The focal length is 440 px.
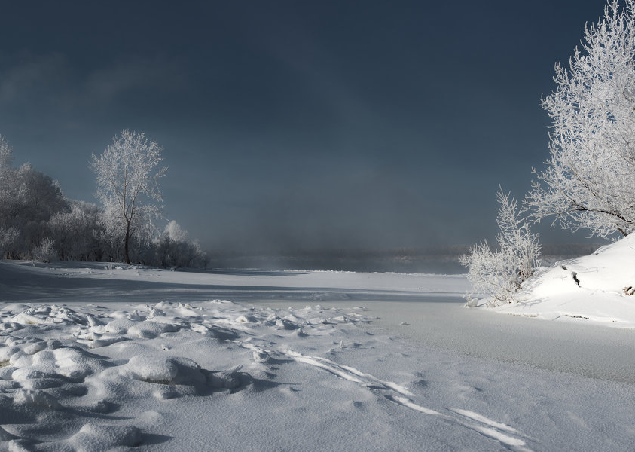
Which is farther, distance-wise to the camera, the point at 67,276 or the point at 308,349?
the point at 67,276

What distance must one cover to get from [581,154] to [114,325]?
18.9 ft

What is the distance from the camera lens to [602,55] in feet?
18.8

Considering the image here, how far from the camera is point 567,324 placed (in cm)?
497

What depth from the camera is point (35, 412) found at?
1542 mm

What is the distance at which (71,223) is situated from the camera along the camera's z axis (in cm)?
2296

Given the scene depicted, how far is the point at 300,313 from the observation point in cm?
533

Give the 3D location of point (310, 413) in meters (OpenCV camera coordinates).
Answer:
(-0.03, 0.77, 1.78)

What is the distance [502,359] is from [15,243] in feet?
72.0

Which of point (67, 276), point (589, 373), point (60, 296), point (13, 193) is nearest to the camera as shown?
point (589, 373)

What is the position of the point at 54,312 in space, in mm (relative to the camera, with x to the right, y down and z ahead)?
(-2680, 884, 4374)

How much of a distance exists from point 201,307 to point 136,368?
3673 millimetres

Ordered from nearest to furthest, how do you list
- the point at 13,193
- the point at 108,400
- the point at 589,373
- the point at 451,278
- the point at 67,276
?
the point at 108,400 → the point at 589,373 → the point at 67,276 → the point at 451,278 → the point at 13,193

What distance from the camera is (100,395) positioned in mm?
1796

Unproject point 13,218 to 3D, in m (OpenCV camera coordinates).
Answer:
(-15.51, -0.37, 22.03)

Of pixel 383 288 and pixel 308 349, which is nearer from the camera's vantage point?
pixel 308 349

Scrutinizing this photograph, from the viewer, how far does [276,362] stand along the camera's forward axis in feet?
8.57

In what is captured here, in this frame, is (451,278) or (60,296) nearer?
(60,296)

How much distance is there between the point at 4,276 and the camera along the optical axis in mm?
10146

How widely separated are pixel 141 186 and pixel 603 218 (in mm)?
19193

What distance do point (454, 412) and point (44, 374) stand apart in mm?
1817

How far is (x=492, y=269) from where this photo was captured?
269 inches

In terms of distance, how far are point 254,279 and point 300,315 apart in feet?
34.4
